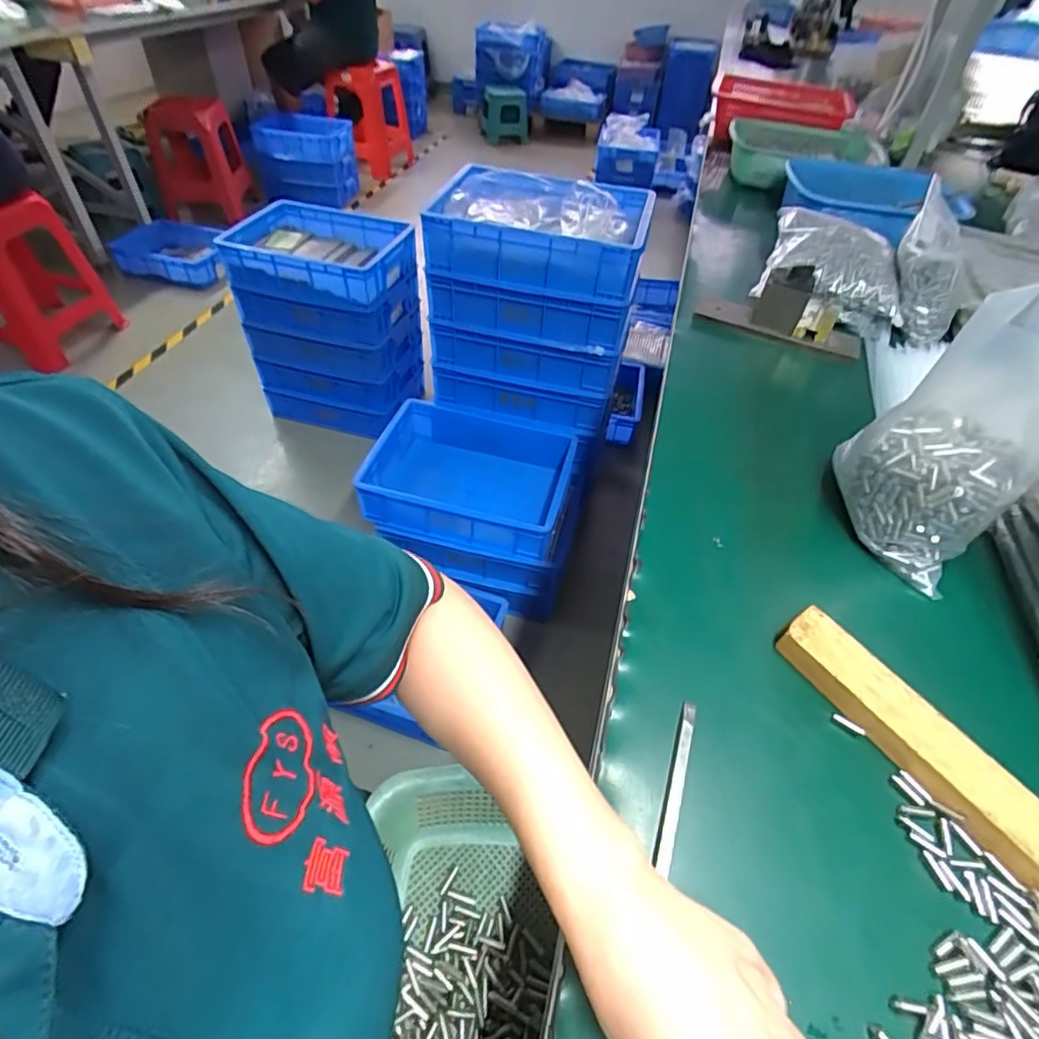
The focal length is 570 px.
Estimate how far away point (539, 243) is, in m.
1.062
